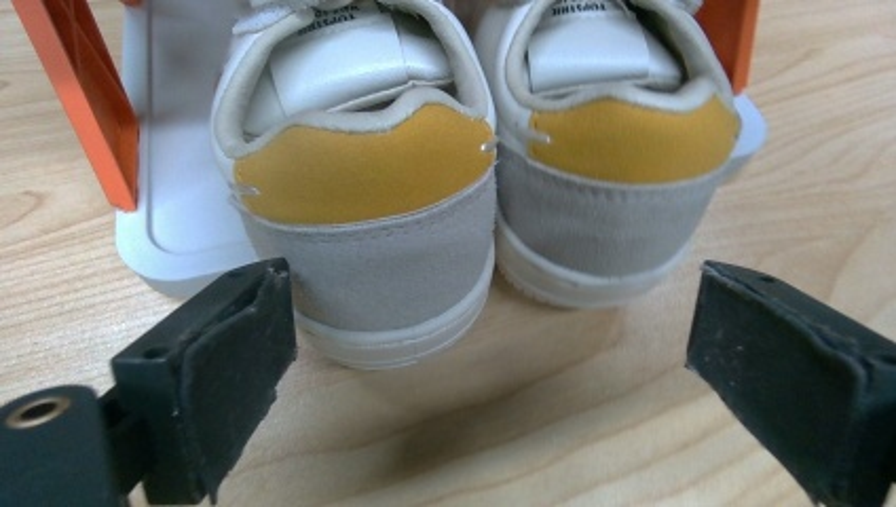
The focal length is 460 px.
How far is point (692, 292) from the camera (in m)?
0.16
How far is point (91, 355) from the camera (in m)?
0.14
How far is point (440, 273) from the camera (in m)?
0.11
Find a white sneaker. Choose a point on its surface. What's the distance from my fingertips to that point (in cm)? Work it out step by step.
Where the fingertips would meet: at (487, 284), depth ~ 11.4 cm
White sneaker: at (303, 157), depth ~ 8.7 cm
Ahead = object depth - fingertip depth = 8.7 - 11.4 = -2.7 cm
Right of the fingertips ~ -3.7 cm
Down from the fingertips ~ -2.6 cm
Straight-line distance = sqrt(ahead**2 + right**2 + down**2) = sqrt((-2.7)**2 + (-3.7)**2 + (-2.6)**2) = 5.3 cm
